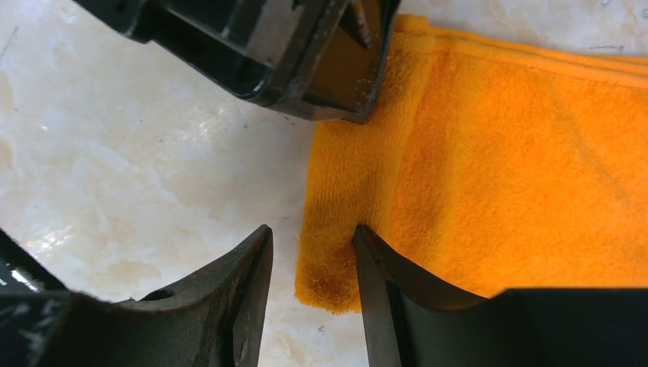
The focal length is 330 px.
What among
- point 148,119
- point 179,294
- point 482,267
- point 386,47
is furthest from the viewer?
point 482,267

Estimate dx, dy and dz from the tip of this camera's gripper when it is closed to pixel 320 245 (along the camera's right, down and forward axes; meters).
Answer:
(0.002, 0.008, 0.006)

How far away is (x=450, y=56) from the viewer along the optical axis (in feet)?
0.464

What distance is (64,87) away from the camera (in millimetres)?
135

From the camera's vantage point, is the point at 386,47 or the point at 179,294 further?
the point at 386,47

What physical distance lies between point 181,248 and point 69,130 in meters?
0.071

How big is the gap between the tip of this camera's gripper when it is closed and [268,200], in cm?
2.9

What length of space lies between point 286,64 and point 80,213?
0.151 metres

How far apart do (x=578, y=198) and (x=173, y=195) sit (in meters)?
0.197

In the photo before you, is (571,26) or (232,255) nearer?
(232,255)

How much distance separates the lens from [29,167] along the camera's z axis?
143mm

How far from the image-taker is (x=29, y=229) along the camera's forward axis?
0.150 metres

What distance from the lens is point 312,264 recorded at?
15.7 centimetres

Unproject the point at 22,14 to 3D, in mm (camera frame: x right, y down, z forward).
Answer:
(-117, -66, 127)

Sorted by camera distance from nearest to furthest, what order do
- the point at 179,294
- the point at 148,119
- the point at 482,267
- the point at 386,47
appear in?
1. the point at 179,294
2. the point at 386,47
3. the point at 148,119
4. the point at 482,267

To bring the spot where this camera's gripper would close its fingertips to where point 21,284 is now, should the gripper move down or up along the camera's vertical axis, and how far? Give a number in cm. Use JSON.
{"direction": "down", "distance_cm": 2.6}

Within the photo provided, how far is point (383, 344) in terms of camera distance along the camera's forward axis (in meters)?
0.085

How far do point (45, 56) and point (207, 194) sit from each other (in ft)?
0.274

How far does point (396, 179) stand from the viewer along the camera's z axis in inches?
5.92

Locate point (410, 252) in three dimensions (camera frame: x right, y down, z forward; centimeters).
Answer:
(4.3, 3.3, 16.3)

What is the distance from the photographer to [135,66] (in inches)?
5.37

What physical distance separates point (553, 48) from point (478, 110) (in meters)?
0.053

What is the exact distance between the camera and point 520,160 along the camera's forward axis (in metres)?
0.155

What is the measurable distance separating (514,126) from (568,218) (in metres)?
0.058

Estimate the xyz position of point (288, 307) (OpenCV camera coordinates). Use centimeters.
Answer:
(-2.0, 6.7, 18.0)

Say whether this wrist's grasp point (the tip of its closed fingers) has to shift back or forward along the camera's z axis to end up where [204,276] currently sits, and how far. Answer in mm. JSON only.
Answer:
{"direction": "back", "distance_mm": 62}

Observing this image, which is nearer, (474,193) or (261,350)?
(474,193)
